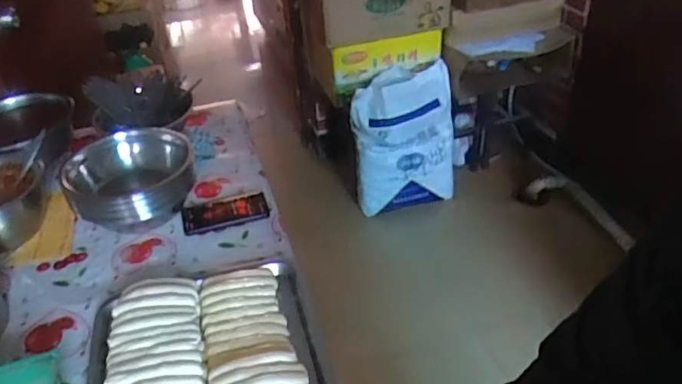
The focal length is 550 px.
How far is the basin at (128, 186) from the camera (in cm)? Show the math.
Endpoints: (59, 180), (195, 180)
True size ≈ 26.8 cm
Apparent size = 195 - 59 = 136 px
Depth = focal length * true size / apparent size = 550 * 26.8 / 136 = 108.4 cm
